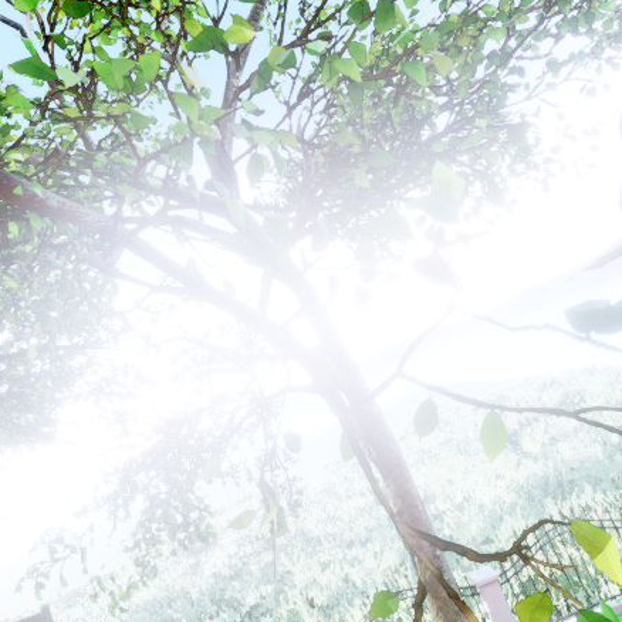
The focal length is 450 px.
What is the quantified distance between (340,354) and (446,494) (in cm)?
1516

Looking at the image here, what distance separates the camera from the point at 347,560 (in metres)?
16.8

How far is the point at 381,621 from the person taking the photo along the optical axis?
11.4m

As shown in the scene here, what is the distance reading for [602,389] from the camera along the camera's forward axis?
2663 centimetres

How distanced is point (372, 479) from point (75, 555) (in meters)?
58.2

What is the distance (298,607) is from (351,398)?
1063 cm

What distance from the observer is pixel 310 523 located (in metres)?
23.5

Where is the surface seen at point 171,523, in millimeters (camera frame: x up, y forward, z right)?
(-3617, 7434, -2387)

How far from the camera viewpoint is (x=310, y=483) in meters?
33.4

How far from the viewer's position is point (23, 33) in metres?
5.94

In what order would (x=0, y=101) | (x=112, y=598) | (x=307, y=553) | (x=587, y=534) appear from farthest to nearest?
(x=307, y=553)
(x=112, y=598)
(x=0, y=101)
(x=587, y=534)

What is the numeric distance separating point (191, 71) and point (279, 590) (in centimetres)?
1910

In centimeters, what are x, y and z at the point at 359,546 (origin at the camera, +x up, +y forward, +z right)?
(-966, 1821, 197)

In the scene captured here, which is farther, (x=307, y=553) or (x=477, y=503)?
(x=307, y=553)

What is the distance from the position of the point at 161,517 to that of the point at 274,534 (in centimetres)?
593

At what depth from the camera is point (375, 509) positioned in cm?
2135

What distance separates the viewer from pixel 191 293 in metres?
2.41

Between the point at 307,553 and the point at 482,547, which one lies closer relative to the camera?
the point at 482,547

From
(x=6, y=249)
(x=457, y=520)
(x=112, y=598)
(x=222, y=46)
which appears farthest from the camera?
(x=457, y=520)

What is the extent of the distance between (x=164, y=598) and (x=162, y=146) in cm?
2329

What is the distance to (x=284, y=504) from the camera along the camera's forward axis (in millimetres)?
29449

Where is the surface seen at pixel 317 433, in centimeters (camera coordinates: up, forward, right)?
(-2016, 7302, 87)

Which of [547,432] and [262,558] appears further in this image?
[547,432]
